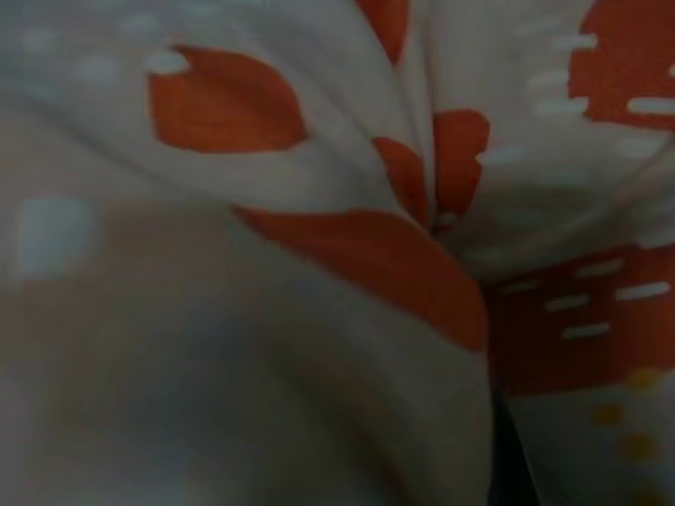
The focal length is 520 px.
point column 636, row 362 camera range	0.082 meters
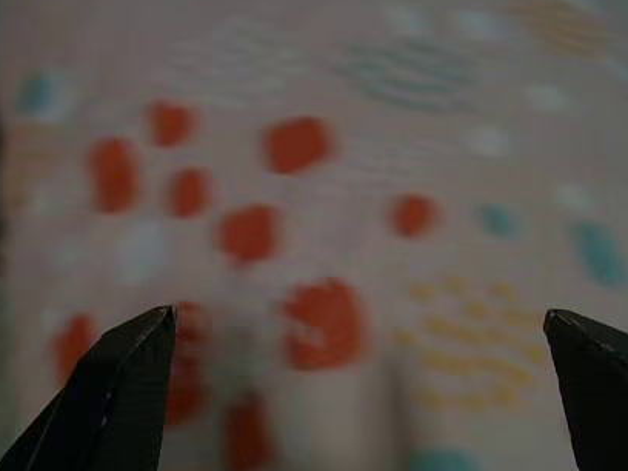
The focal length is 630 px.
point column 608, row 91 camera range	0.298 meters
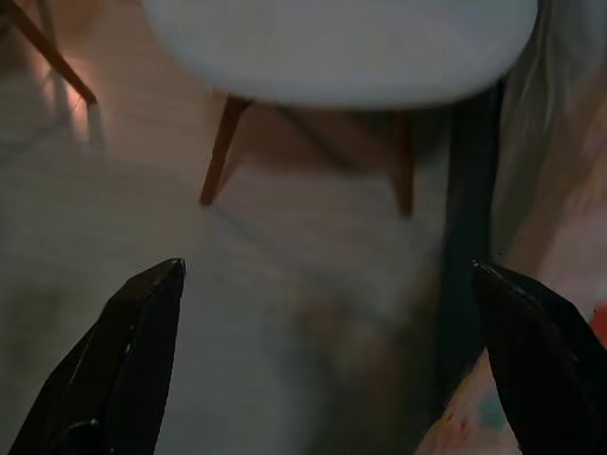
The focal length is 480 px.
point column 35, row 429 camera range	0.066 meters
